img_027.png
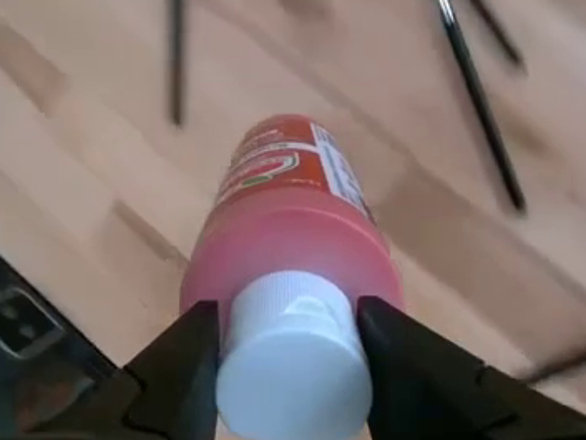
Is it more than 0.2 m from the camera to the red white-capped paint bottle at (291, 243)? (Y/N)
N
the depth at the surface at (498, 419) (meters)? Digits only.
0.062
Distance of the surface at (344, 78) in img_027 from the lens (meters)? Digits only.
0.288
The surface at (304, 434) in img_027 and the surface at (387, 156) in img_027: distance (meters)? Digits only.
0.214
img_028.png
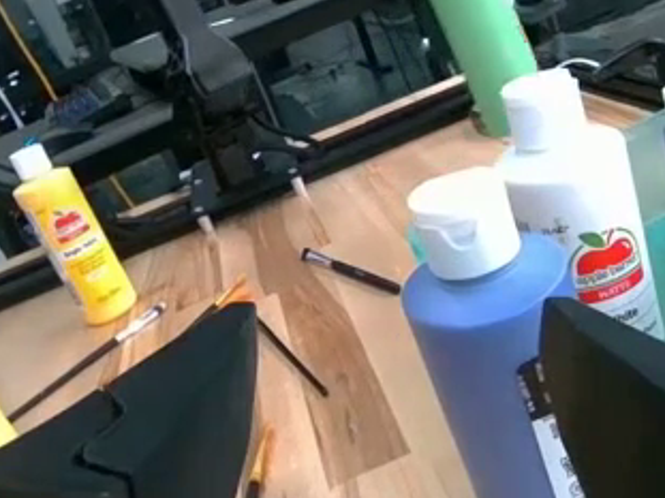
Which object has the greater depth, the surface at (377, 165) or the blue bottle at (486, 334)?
surface at (377, 165)
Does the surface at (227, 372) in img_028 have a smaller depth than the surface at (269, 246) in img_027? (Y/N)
Y
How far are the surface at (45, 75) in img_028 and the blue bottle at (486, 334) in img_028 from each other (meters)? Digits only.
3.676
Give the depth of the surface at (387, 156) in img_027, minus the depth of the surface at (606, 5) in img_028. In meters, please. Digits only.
-3.288
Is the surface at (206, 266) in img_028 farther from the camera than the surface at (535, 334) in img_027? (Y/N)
Y
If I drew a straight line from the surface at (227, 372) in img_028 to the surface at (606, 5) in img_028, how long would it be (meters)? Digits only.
4.009
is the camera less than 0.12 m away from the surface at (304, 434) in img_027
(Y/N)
Y
